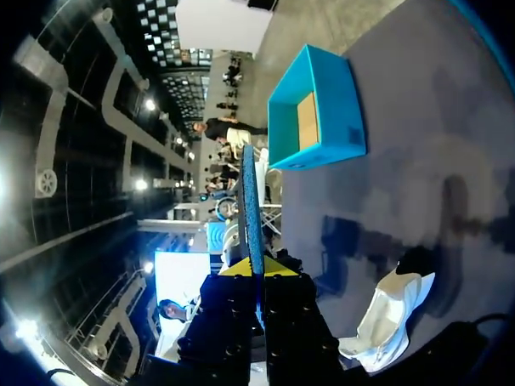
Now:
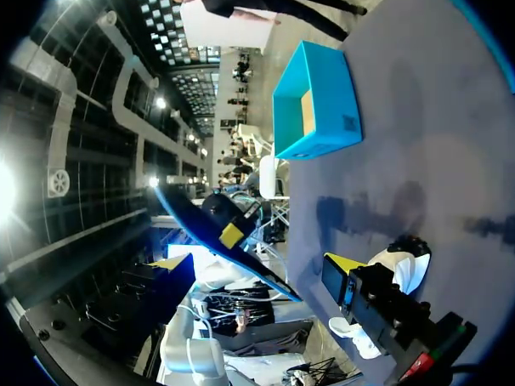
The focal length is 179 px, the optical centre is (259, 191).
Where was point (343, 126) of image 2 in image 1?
[348, 138]
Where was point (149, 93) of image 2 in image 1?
[139, 94]
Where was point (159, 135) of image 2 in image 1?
[147, 137]
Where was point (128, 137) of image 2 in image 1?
[117, 138]
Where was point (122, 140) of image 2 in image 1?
[111, 141]
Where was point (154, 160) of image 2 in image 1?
[141, 162]
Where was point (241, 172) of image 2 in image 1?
[229, 177]
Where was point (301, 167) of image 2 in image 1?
[297, 177]
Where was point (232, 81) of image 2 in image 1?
[222, 85]
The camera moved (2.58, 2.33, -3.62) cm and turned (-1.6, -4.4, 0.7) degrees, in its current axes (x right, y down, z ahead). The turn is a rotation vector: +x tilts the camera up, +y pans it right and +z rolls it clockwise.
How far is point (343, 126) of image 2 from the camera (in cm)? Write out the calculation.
In image 1: (348, 138)
Lens distortion: too large to triangulate
Depth ≈ 37.2 cm
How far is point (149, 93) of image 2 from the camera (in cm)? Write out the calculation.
In image 1: (139, 94)
Lens distortion: too large to triangulate
Depth ≈ 508.9 cm
